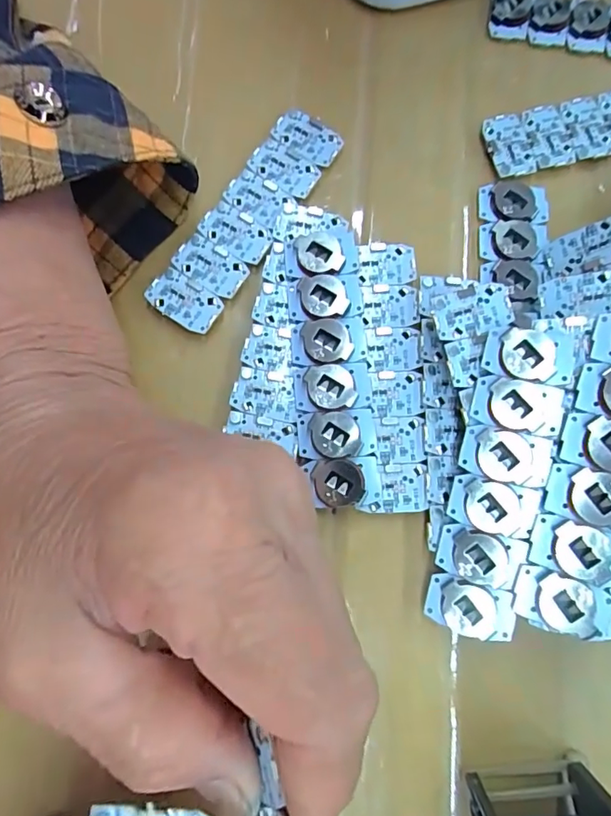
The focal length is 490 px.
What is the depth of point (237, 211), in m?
0.20
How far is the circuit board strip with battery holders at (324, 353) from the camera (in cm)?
19.1
